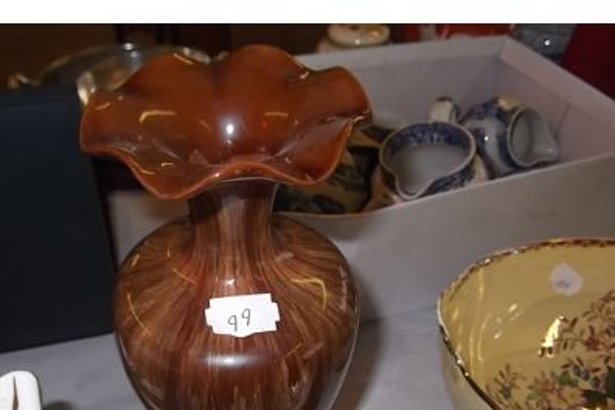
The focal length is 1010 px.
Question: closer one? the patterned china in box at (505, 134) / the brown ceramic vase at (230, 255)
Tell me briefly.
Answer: The brown ceramic vase, it seems.

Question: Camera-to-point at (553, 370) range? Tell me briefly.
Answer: 670 millimetres or so.

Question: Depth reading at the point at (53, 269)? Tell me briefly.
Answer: The camera is 676 millimetres from the point at (53, 269).

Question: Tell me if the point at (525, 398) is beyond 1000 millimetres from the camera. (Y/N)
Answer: N

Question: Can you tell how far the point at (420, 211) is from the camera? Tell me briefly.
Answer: Around 661 millimetres.

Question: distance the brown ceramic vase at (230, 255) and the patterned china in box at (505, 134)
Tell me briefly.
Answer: The distance is about 338 millimetres.

